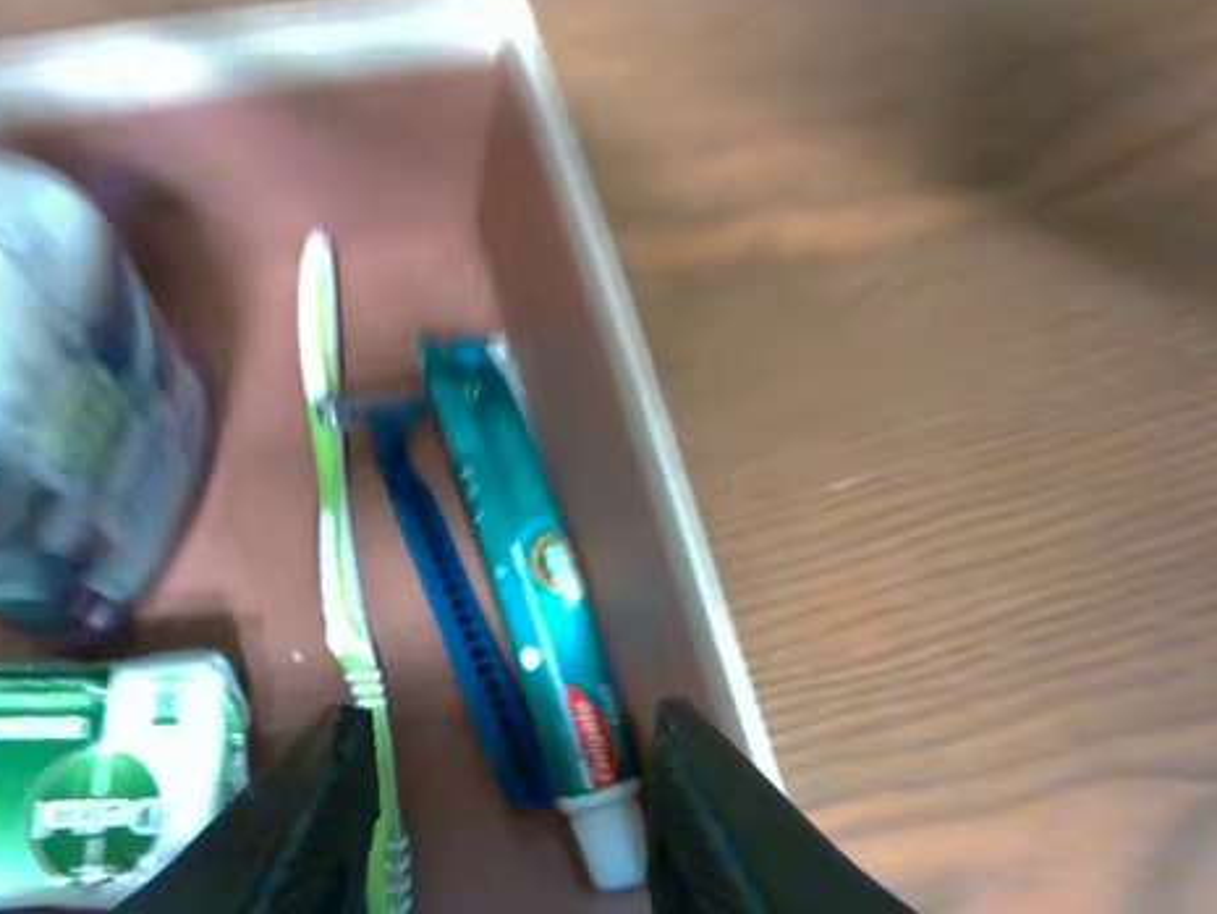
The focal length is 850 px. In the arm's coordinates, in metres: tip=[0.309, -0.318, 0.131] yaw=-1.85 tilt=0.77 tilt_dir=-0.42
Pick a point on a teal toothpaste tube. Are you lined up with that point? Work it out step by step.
Teal toothpaste tube: at (537, 601)
Going straight down, the gripper lands at: (418, 728)
Offset right in the picture ≈ 0.027 m
Offset up in the picture ≈ 0.031 m
Picture right, in the arm's axes = (cos(yaw), sin(yaw)) = (cos(-1.85), sin(-1.85)) = (-0.276, -0.961)
Picture up, in the arm's axes = (-sin(yaw), cos(yaw)) = (0.961, -0.276)
Move = offset right × picture right + offset up × picture up = 0.027 × (-0.276, -0.961) + 0.031 × (0.961, -0.276) = (0.022, -0.035) m
Target = tip + move = (0.309, -0.318) + (0.022, -0.035) = (0.331, -0.353) m
Length of the move = √(0.022² + (-0.035)²) = 0.041 m
Lined up (within 0.02 m)? 0.041 ≥ 0.02, so no
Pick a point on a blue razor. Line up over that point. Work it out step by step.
Blue razor: at (435, 587)
Going straight down, the gripper lands at: (418, 728)
Offset right in the picture ≈ 0.002 m
Offset up in the picture ≈ 0.036 m
Picture right, in the arm's axes = (cos(yaw), sin(yaw)) = (cos(-1.85), sin(-1.85)) = (-0.276, -0.961)
Picture up, in the arm's axes = (-sin(yaw), cos(yaw)) = (0.961, -0.276)
Move = offset right × picture right + offset up × picture up = 0.002 × (-0.276, -0.961) + 0.036 × (0.961, -0.276) = (0.034, -0.012) m
Target = tip + move = (0.309, -0.318) + (0.034, -0.012) = (0.343, -0.330) m
Length of the move = √(0.034² + (-0.012)²) = 0.036 m
Lined up before moving (within 0.02 m)? 0.036 ≥ 0.02, so no
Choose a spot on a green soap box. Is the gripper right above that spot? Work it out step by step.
Green soap box: at (17, 784)
Going straight down, the gripper lands at: (418, 728)
Offset right in the picture ≈ -0.086 m
Offset up in the picture ≈ -0.011 m
Picture right, in the arm's axes = (cos(yaw), sin(yaw)) = (cos(-1.85), sin(-1.85)) = (-0.276, -0.961)
Picture up, in the arm's axes = (-sin(yaw), cos(yaw)) = (0.961, -0.276)
Move = offset right × picture right + offset up × picture up = -0.086 × (-0.276, -0.961) + (-0.011) × (0.961, -0.276) = (0.013, 0.086) m
Target = tip + move = (0.309, -0.318) + (0.013, 0.086) = (0.322, -0.232) m
Length of the move = √(0.013² + 0.086²) = 0.087 m
Lined up (within 0.02 m)? 0.087 ≥ 0.02, so no
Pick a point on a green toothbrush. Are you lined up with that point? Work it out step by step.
Green toothbrush: at (333, 498)
Going straight down, the gripper lands at: (418, 728)
Offset right in the picture ≈ -0.025 m
Offset up in the picture ≈ 0.059 m
Picture right, in the arm's axes = (cos(yaw), sin(yaw)) = (cos(-1.85), sin(-1.85)) = (-0.276, -0.961)
Picture up, in the arm's axes = (-sin(yaw), cos(yaw)) = (0.961, -0.276)
Move = offset right × picture right + offset up × picture up = -0.025 × (-0.276, -0.961) + 0.059 × (0.961, -0.276) = (0.064, 0.008) m
Target = tip + move = (0.309, -0.318) + (0.064, 0.008) = (0.373, -0.310) m
Length of the move = √(0.064² + 0.008²) = 0.064 m
Lined up (within 0.02 m)? 0.064 ≥ 0.02, so no
